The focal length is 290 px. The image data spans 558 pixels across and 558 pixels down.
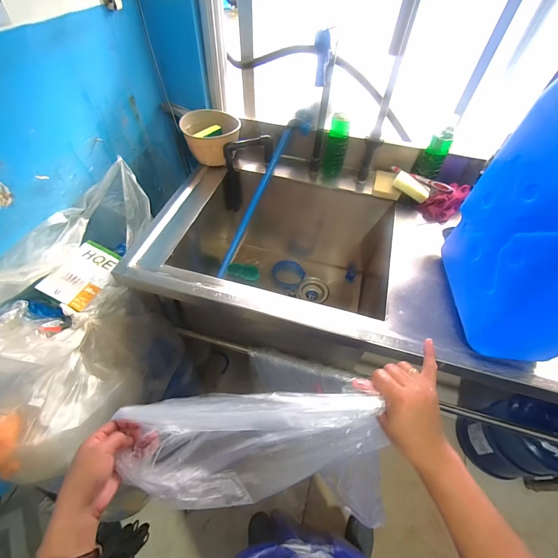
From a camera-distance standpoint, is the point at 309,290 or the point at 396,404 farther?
the point at 309,290

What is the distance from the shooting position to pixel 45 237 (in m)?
0.661

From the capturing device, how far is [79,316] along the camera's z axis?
628 millimetres

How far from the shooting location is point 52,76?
1.981ft

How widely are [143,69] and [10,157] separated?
423mm

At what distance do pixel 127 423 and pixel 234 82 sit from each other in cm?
101.5

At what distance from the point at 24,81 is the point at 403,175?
0.882 meters

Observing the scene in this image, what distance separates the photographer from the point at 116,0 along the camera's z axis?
67.0cm

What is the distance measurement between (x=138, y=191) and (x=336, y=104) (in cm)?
64.8

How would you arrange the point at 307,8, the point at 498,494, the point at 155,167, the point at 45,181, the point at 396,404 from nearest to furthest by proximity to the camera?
the point at 396,404
the point at 45,181
the point at 307,8
the point at 155,167
the point at 498,494

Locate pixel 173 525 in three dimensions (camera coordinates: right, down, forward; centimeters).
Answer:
(-37.4, 87.5, 103.3)

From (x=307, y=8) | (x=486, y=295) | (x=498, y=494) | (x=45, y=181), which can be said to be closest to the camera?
(x=486, y=295)

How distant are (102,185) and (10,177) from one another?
190mm

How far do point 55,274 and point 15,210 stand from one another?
15.5 centimetres

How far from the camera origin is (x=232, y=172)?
920mm

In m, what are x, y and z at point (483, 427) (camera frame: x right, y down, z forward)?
(0.756, 0.551, 1.077)

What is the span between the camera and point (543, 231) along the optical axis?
0.419 meters

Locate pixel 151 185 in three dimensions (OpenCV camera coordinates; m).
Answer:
(-0.424, -0.310, 0.965)

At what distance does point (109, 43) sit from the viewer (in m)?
0.695

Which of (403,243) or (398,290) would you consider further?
(403,243)

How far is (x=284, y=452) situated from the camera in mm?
451

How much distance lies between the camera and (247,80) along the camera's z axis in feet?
3.112
